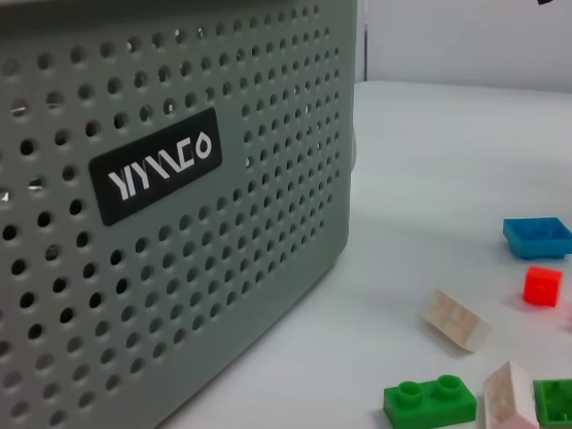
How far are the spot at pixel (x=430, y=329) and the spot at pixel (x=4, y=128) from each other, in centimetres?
~20.9 cm

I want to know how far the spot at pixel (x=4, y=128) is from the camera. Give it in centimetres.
~16.0 cm

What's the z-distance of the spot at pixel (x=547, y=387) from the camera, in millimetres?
~235 mm

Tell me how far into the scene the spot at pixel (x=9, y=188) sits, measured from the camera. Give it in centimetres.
~16.4 cm

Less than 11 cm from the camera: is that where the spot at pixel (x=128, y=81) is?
No

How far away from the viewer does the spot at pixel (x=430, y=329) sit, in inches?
~11.7 in

